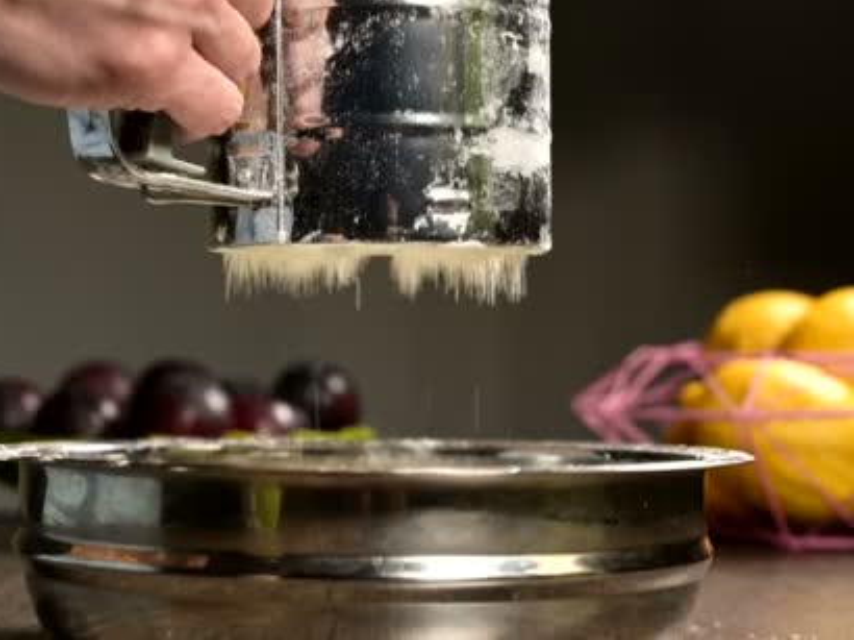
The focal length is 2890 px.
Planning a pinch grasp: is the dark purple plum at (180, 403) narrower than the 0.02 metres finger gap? no
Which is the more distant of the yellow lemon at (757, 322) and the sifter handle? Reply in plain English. The yellow lemon sits farther back.
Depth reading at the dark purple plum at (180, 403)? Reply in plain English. The camera is 1.30 metres from the dark purple plum at (180, 403).
